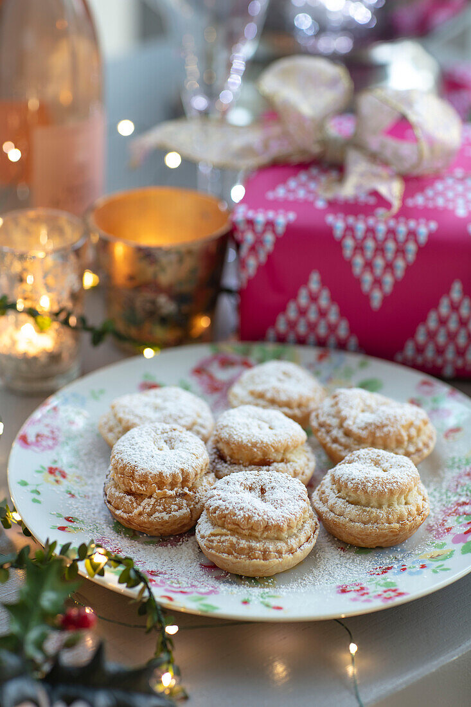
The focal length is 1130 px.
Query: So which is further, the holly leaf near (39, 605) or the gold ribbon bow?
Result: gold ribbon bow
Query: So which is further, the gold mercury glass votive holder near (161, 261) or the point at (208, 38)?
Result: point at (208, 38)
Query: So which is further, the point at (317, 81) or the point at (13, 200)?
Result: point at (13, 200)
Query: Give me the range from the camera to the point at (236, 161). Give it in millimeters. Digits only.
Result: 755
